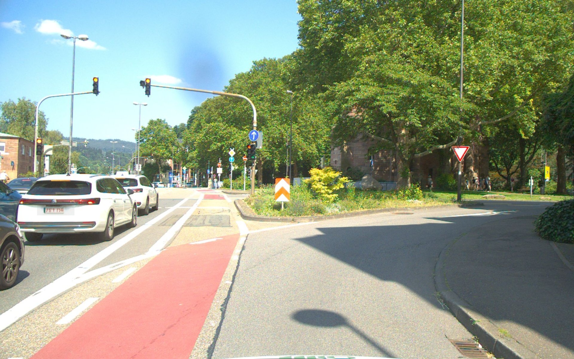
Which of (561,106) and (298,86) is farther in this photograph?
(298,86)

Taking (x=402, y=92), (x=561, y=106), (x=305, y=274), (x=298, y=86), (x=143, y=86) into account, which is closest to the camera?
(x=305, y=274)

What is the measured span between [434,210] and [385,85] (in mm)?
5679

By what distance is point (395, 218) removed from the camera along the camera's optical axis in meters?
17.1

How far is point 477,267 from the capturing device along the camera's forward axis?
7776mm

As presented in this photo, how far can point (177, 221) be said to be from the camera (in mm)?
15835

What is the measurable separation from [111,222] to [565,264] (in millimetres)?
9300

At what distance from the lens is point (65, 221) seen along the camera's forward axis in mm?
10055

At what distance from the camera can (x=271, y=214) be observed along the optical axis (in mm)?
16610

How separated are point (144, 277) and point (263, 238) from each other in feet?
15.1

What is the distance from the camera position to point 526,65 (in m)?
38.0

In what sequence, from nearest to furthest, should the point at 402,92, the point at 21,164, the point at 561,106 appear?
the point at 561,106, the point at 402,92, the point at 21,164

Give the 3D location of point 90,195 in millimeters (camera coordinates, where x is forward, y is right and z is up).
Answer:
(10348, -4322, -388)

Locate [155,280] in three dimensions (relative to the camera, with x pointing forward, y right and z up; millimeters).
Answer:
(7091, -1998, -1459)

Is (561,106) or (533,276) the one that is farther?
(561,106)

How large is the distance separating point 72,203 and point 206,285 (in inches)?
185

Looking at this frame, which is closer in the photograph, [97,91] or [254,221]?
[254,221]

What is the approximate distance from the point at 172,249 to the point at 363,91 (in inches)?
481

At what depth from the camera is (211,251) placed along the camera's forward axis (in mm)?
9833

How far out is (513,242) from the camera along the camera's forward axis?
10.2 metres

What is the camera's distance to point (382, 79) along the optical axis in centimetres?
2285

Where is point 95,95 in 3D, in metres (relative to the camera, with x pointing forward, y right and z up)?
(25.64, -10.41, 4.08)

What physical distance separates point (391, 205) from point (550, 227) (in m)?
9.69
